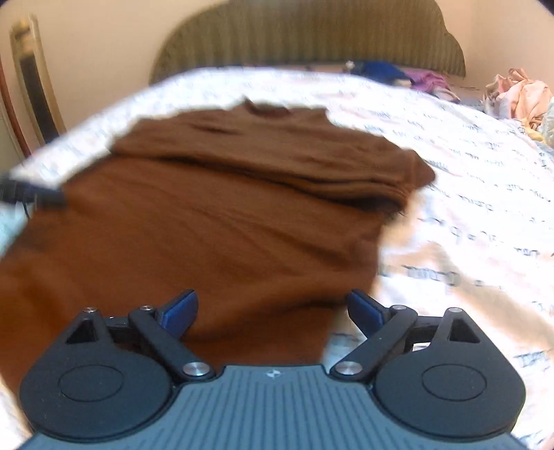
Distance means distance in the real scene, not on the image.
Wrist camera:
Question: distance pixel x=368, y=89 and pixel x=405, y=159
A rough figure will do.
Answer: 33 cm

Question: How far off is pixel x=302, y=261 from whoever took this picture? A rough figure will do.
Answer: 19 cm

Question: which one is more distant pixel x=269, y=257 or pixel x=368, y=89
Answer: Pixel x=368, y=89

Question: If you measured from the camera, would pixel x=477, y=214 or pixel x=222, y=324 be closer?
Answer: Pixel x=222, y=324

Question: Pixel x=405, y=159 is how far from the camera? A rough figure will do.
Answer: 25 cm

Question: If you measured straight from pixel x=408, y=167 to pixel x=269, y=257 with a ruler, what would you get? A rough figure will do.
Answer: 18 cm

Question: From where this photo was taken, how far away is pixel x=408, y=167? A rough figure will do.
Answer: 24 cm

